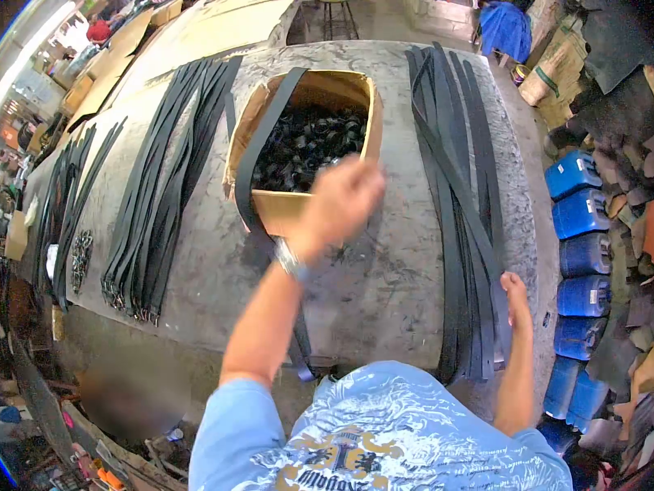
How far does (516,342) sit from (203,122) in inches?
44.59

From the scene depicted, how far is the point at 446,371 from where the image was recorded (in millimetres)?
522

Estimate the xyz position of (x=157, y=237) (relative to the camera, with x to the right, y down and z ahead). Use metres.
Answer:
(-0.550, -0.031, 0.681)

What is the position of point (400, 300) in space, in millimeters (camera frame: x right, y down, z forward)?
(179, 132, 580)

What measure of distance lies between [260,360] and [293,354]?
0.280 meters

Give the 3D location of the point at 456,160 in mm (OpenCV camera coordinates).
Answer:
(370, -249, 626)

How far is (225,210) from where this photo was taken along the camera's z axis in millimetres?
702

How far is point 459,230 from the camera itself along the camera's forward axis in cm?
57.7

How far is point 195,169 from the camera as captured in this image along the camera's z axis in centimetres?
73.2

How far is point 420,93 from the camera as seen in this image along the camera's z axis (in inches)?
26.43

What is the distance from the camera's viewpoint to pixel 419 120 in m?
0.662

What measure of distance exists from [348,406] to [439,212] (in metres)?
0.509

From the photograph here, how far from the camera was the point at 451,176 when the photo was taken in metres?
0.616

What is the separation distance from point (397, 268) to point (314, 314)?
23.2 cm

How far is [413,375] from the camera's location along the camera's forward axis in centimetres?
38.8

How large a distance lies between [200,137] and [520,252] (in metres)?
1.089

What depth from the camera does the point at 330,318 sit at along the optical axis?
58.9 centimetres

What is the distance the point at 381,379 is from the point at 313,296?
10.88 inches
